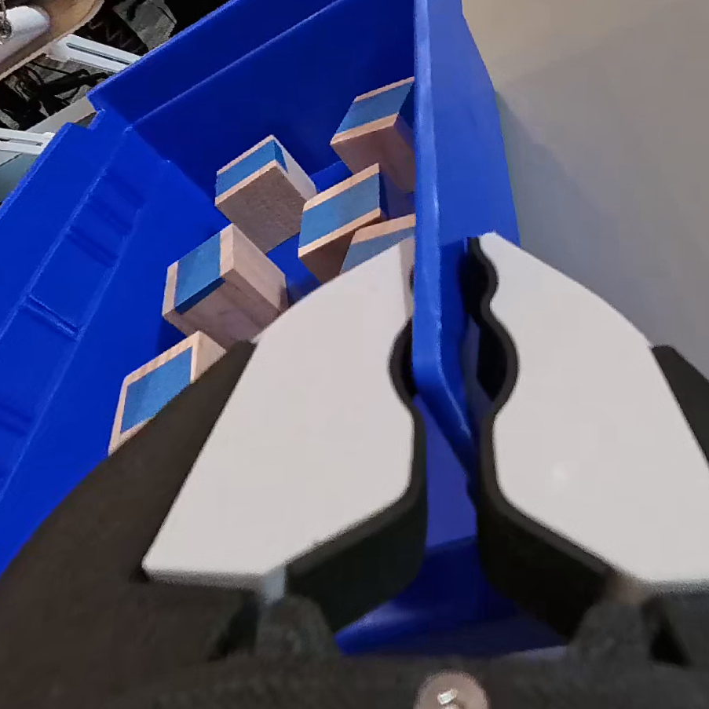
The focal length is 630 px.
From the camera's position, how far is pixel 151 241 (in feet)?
1.122

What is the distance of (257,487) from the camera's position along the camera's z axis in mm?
79

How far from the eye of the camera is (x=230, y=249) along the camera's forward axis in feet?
0.914

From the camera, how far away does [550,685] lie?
5.4 cm

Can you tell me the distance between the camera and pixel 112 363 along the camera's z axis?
0.302 meters

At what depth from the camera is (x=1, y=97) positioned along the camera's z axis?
2.530 metres

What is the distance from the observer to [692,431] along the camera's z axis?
0.256ft

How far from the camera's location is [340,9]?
30.2 centimetres

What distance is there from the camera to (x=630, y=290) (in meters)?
0.213
